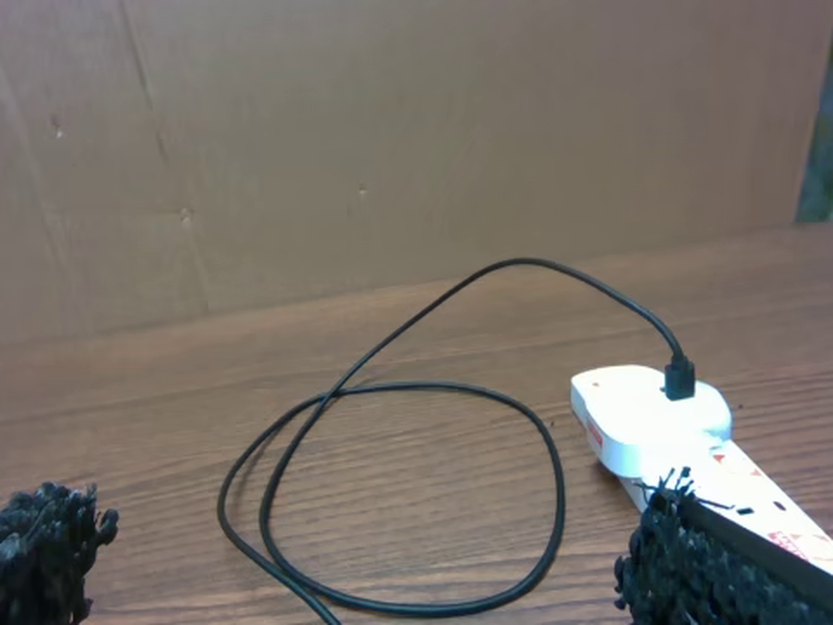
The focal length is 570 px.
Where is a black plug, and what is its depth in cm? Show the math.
Position in the image: (681, 367)
Edges: (680, 355), (680, 398)
Apparent size = 398 − 355 = 43 px
Real size ≈ 2.3 cm
Distance = focal length × real size / apparent size = 570 × 2.3 / 43 = 30.5 cm
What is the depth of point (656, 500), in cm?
9.1
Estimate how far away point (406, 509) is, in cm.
34.8
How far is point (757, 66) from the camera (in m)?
0.540
